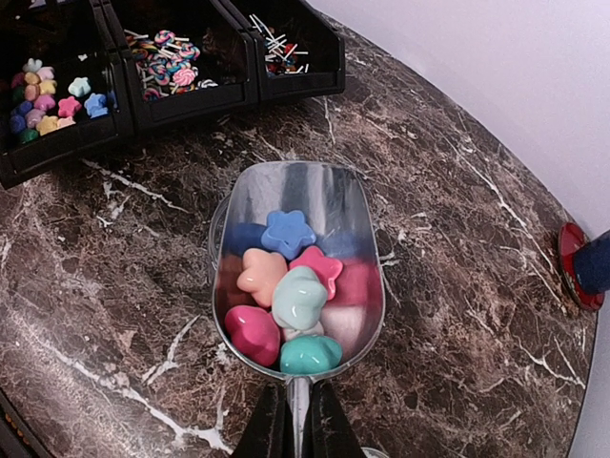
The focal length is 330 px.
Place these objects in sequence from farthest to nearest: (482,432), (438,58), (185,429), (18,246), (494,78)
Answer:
(438,58) → (494,78) → (482,432) → (18,246) → (185,429)

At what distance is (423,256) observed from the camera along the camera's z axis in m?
0.33

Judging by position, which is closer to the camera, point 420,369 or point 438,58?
point 420,369

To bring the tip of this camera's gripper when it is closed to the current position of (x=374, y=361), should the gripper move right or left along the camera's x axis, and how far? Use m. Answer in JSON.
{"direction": "right", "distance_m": 0.070}

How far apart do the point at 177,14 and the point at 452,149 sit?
41.4 centimetres

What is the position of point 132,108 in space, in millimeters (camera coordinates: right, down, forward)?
(-129, -96, 226)

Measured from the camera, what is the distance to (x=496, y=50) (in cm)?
41.3

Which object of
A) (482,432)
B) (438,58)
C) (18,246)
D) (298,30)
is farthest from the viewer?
(438,58)

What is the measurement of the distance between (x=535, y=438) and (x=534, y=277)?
8.53 inches

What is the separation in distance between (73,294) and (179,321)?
9.8cm

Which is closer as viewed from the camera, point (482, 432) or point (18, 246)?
point (18, 246)

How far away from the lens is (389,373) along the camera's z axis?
0.879ft

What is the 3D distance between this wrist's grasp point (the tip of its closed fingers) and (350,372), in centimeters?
18.9

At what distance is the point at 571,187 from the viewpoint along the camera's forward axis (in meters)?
0.46

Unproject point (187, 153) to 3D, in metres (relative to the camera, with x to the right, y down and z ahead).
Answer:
(-0.112, -0.079, 0.319)

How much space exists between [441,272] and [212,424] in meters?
0.27

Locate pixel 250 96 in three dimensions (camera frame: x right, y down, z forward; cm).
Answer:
(-4.2, -12.1, 28.0)

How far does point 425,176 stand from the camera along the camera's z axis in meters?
0.39

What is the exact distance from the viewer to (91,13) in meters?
0.22

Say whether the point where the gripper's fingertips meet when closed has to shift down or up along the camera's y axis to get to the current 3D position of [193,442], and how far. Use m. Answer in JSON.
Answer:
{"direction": "down", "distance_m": 0.112}

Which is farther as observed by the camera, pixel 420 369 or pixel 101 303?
pixel 420 369

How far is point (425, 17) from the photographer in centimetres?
45.3

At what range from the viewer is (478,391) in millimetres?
277

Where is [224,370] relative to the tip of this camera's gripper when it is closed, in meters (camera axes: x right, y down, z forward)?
(-0.057, 0.060, 0.145)

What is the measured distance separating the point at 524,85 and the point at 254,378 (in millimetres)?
579

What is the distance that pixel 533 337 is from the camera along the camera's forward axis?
32.4 centimetres

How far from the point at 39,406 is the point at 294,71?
17.33 inches
